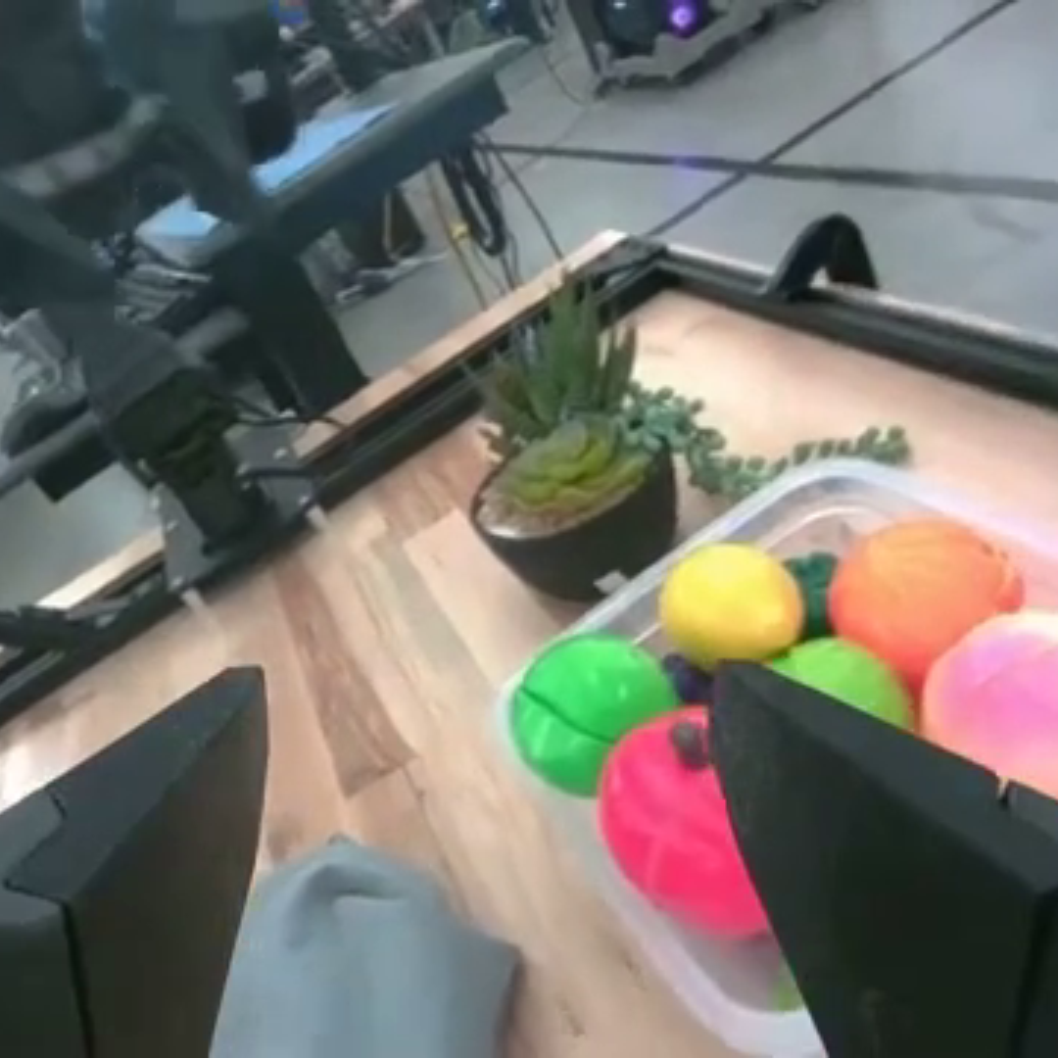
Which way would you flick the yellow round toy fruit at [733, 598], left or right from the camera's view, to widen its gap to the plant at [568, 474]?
right
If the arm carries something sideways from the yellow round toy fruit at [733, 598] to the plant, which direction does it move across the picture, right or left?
left
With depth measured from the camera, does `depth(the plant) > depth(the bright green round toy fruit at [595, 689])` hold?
yes
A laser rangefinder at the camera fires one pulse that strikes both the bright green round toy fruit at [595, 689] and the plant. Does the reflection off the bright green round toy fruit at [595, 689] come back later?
no
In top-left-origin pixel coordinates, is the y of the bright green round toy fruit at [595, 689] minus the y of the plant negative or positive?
positive
